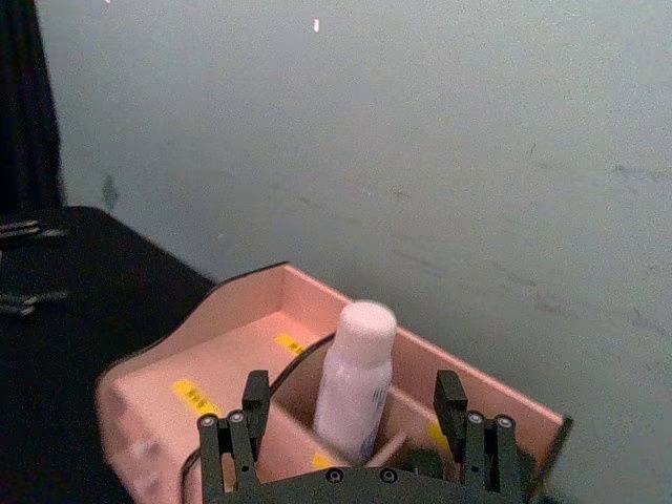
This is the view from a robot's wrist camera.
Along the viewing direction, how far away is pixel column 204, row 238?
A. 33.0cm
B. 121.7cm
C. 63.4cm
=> C. 63.4cm
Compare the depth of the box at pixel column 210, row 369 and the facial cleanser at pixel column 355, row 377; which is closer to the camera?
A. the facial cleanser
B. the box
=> A. the facial cleanser
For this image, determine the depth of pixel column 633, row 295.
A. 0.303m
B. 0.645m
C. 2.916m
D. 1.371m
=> A. 0.303m
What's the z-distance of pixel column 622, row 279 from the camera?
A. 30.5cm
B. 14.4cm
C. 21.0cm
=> A. 30.5cm
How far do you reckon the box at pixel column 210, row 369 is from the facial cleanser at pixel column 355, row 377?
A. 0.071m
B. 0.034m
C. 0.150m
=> C. 0.150m
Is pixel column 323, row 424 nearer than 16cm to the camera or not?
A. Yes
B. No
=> B. No
